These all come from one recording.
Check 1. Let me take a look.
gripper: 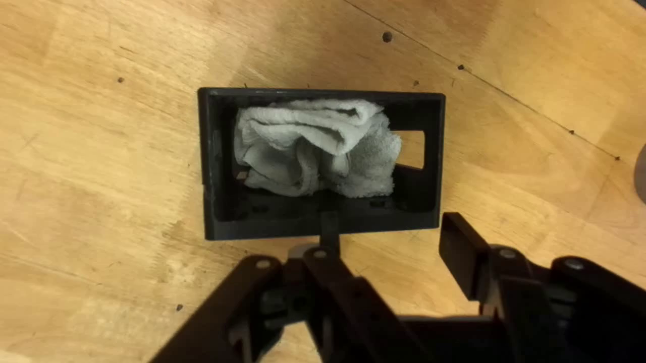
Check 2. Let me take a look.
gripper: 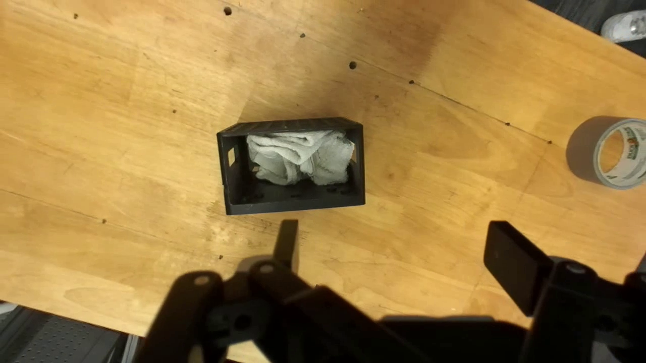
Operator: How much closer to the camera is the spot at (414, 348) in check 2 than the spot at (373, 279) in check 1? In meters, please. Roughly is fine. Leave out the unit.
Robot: 0.29
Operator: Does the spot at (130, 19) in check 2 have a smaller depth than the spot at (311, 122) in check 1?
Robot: No.
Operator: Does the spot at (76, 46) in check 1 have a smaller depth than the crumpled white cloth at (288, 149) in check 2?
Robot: Yes.
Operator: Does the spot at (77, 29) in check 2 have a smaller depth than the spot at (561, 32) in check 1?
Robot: No.
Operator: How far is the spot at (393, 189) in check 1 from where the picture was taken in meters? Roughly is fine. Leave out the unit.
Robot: 0.26
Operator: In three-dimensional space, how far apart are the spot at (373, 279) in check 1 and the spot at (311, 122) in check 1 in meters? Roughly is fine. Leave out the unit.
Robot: 0.21
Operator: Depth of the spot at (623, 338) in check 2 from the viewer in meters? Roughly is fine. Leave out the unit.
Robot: 0.11
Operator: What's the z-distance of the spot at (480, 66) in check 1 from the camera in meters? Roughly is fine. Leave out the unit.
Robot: 0.35
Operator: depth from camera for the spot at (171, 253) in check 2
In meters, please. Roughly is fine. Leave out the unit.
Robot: 0.49
